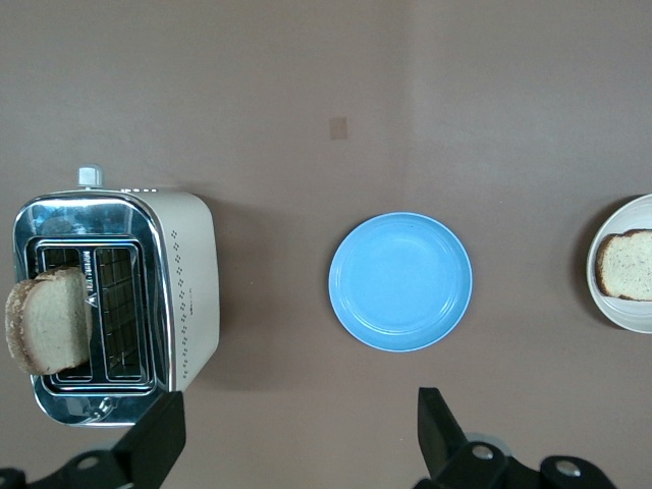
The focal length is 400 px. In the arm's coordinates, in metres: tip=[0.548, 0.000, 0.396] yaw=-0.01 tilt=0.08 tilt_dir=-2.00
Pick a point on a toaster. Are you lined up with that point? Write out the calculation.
Toaster: pixel (141, 243)
Spot straight below the gripper: (331, 247)
Gap right in the picture ≈ -0.180 m
Gap up in the picture ≈ 0.034 m
Picture right, in the arm's axes = (cos(yaw), sin(yaw)) = (cos(-0.01), sin(-0.01)) = (1.000, -0.010)
Picture up, in the arm's axes = (-sin(yaw), cos(yaw)) = (0.010, 1.000)
Move = gap right × picture right + gap up × picture up = -0.180 × (1.000, -0.010) + 0.034 × (0.010, 1.000) = (-0.180, 0.036) m
Goal = tip + move = (0.548, 0.000) + (-0.180, 0.036) = (0.368, 0.036) m
Distance to move = √((-0.180)² + 0.036²) = 0.184 m
Lined up (within 0.02 m)? 0.184 ≥ 0.02, so no
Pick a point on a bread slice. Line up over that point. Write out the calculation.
Bread slice: pixel (48, 323)
Spot straight below the gripper: (331, 247)
Gap right in the picture ≈ -0.266 m
Gap up in the picture ≈ -0.038 m
Picture right, in the arm's axes = (cos(yaw), sin(yaw)) = (cos(-0.01), sin(-0.01)) = (1.000, -0.010)
Picture up, in the arm's axes = (-sin(yaw), cos(yaw)) = (0.010, 1.000)
Move = gap right × picture right + gap up × picture up = -0.266 × (1.000, -0.010) + (-0.038) × (0.010, 1.000) = (-0.266, -0.035) m
Goal = tip + move = (0.548, 0.000) + (-0.266, -0.035) = (0.282, -0.035) m
Distance to move = √((-0.266)² + (-0.035)²) = 0.268 m
Lined up to begin with (within 0.02 m)? 0.268 ≥ 0.02, so no
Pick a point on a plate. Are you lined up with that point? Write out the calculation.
Plate: pixel (399, 277)
Spot straight below the gripper: (331, 247)
Gap right in the picture ≈ 0.096 m
Gap up in the picture ≈ -0.044 m
Picture right, in the arm's axes = (cos(yaw), sin(yaw)) = (cos(-0.01), sin(-0.01)) = (1.000, -0.010)
Picture up, in the arm's axes = (-sin(yaw), cos(yaw)) = (0.010, 1.000)
Move = gap right × picture right + gap up × picture up = 0.096 × (1.000, -0.010) + (-0.044) × (0.010, 1.000) = (0.096, -0.045) m
Goal = tip + move = (0.548, 0.000) + (0.096, -0.045) = (0.644, -0.045) m
Distance to move = √(0.096² + (-0.045)²) = 0.106 m
Lined up (within 0.02 m)? 0.106 ≥ 0.02, so no
